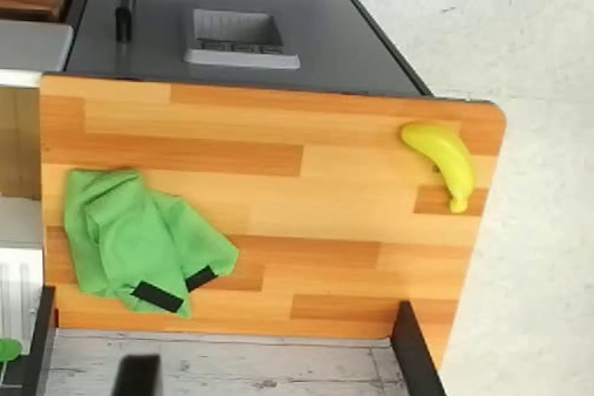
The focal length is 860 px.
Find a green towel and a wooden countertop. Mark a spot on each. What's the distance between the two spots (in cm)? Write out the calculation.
Green towel: at (140, 239), depth ≈ 70.7 cm
Wooden countertop: at (349, 170), depth ≈ 73.1 cm
Offset in the image plane ≈ 18.5 cm
Depth offset = 73.1 − 70.7 = 2.4 cm
Distance = √(offset in the image plane² + depth offset²) = √(18.5² + 2.4²) = 18.7 cm
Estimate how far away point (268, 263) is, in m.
0.77
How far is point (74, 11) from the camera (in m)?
0.89
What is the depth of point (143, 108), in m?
0.70
